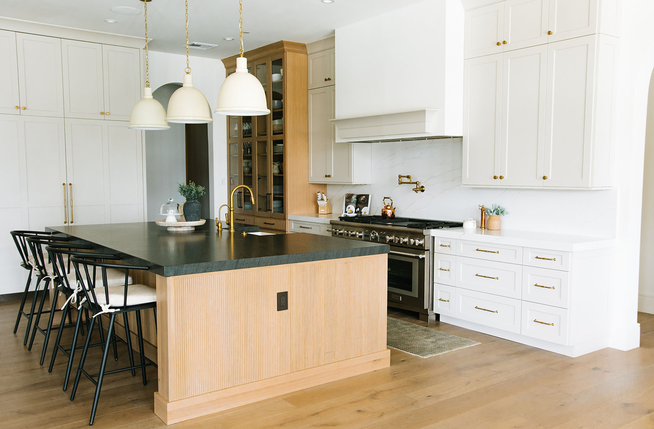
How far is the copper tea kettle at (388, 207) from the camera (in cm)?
557.4
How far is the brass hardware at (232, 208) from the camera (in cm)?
419.1
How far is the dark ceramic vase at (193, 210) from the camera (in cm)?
450.4
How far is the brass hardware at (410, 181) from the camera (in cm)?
549.6
